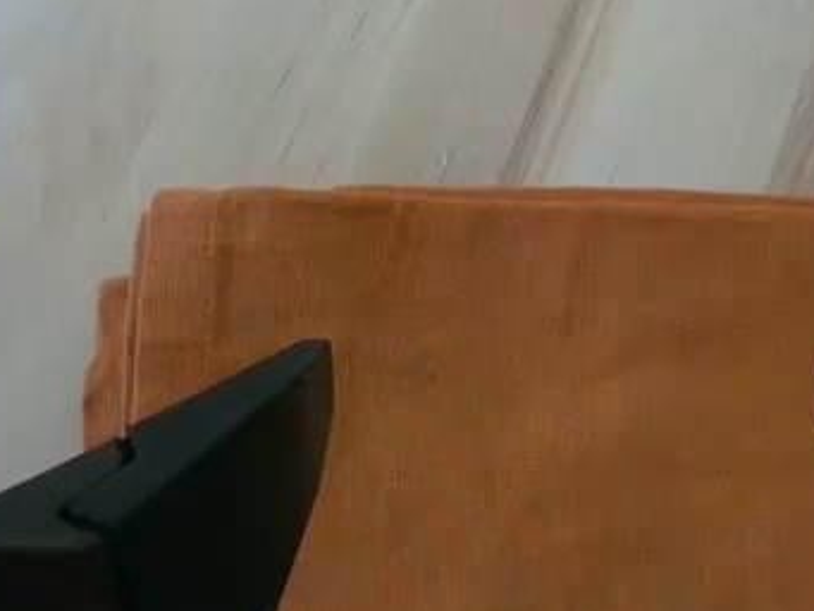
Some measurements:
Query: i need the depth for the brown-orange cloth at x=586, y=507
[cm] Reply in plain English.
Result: The distance from the camera to the brown-orange cloth at x=586, y=507 is 15.6 cm.
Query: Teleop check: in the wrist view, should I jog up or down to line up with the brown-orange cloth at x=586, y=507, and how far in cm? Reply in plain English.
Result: For the arm to point straight at the brown-orange cloth at x=586, y=507, its up/down shift in the gripper's own frame is 4.9 cm down.
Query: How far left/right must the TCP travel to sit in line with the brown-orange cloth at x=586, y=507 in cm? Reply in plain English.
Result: The sideways correction needed to align the end effector with the brown-orange cloth at x=586, y=507 is 0.5 cm right.
